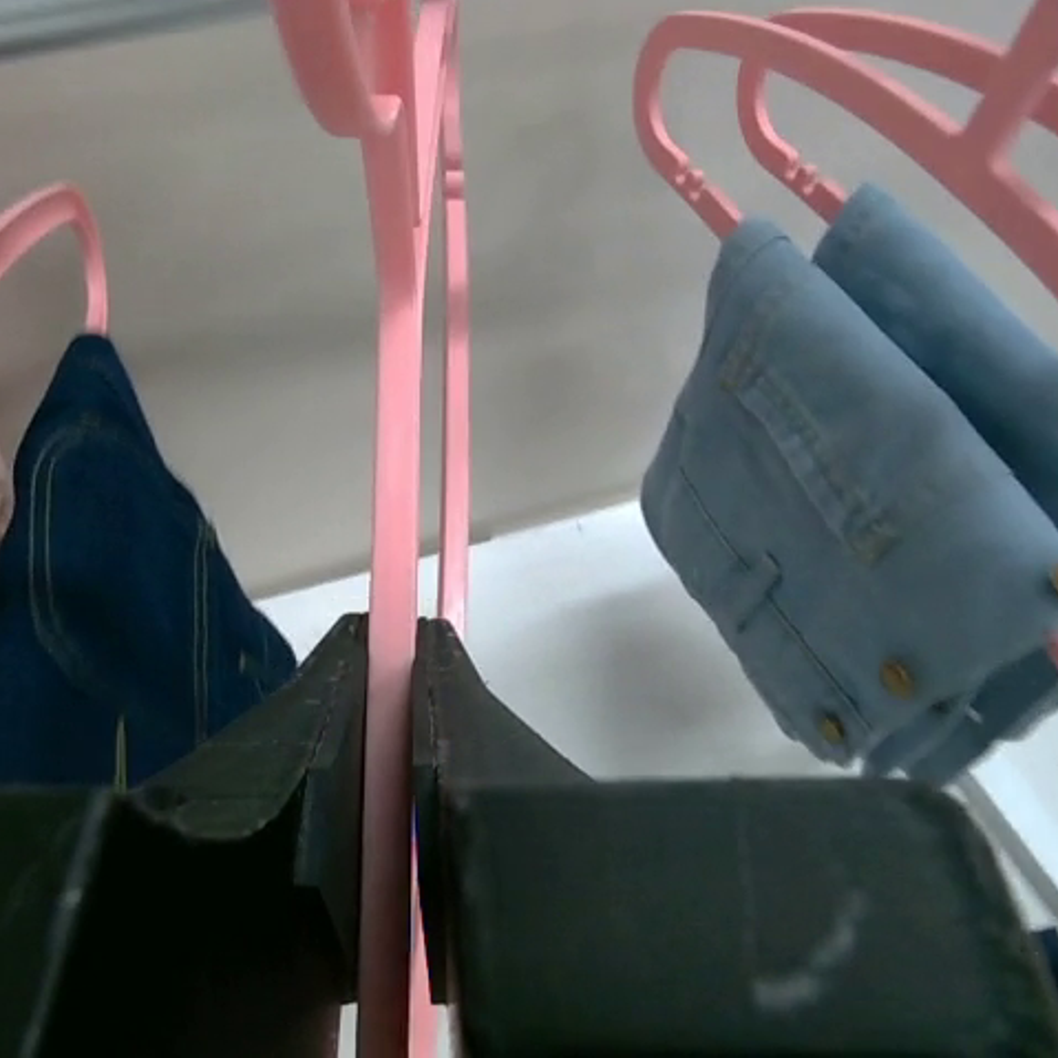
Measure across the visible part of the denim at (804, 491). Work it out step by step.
True size: about 20.6 cm
Opposite edges: (695, 364), (995, 712)
Size in the image = sqrt((995 - 695)^2 + (712 - 364)^2) = 459 px
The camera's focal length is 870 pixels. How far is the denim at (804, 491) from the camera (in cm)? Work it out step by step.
Distance from the camera = focal length * true size / size in the image = 870 * 20.6 / 459 = 39.0 cm
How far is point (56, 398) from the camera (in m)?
0.392
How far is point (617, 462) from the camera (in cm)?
78.0
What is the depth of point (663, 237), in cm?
60.7
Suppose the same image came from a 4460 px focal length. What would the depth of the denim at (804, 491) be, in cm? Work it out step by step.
Distance from the camera = focal length * true size / size in the image = 4460 * 20.6 / 459 = 200.2 cm
